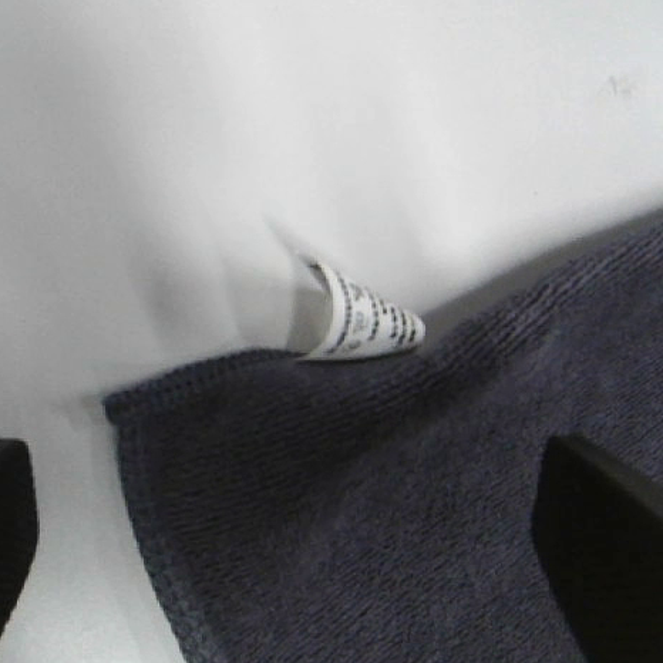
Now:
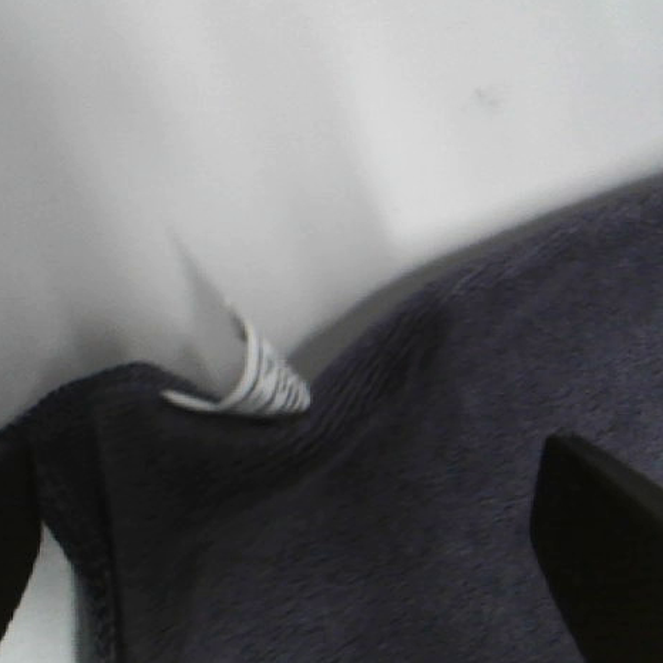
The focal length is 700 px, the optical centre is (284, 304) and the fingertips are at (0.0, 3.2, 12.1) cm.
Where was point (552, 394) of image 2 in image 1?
out of view
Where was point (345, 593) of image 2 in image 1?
[487, 555]
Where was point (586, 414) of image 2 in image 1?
out of view
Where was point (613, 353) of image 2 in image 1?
out of view
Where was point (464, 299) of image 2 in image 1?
[606, 279]
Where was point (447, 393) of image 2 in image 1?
[586, 373]
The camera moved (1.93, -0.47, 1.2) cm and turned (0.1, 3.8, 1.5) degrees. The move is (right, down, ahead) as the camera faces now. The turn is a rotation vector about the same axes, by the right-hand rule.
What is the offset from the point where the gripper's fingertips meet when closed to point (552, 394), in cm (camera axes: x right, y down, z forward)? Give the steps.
In image 1: out of view, so can't triangulate
Depth by eye ≈ 16.7 cm
Right of the camera = (x - centre x) · depth / focal length = (552 - 284) · 16.7 / 700 = 6.4 cm
Down from the camera = (y - centre y) · depth / focal length = (394 - 304) · 16.7 / 700 = 2.1 cm
Offset = (right, down, depth) - fingertips = (6.4, 2.1, 16.7) - (0.0, 3.2, 12.1) = (6.4, -1.1, 4.6) cm
Is that point where the fingertips would close? no
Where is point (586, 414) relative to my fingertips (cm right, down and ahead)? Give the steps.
In image 1: out of view, so can't triangulate
Depth by eye ≈ 17.2 cm
Right of the camera = (x - centre x) · depth / focal length = (586 - 284) · 17.2 / 700 = 7.4 cm
Down from the camera = (y - centre y) · depth / focal length = (414 - 304) · 17.2 / 700 = 2.7 cm
Offset = (right, down, depth) - fingertips = (7.4, 2.7, 17.2) - (0.0, 3.2, 12.1) = (7.4, -0.5, 5.1) cm
Is that point where the fingertips would close? no
